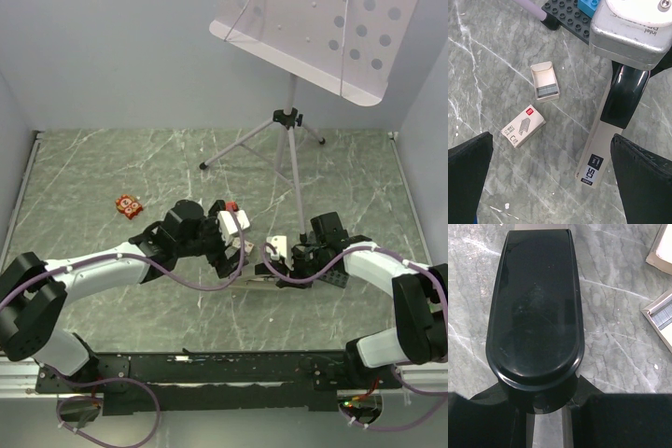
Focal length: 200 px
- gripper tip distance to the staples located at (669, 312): 10.1 centimetres
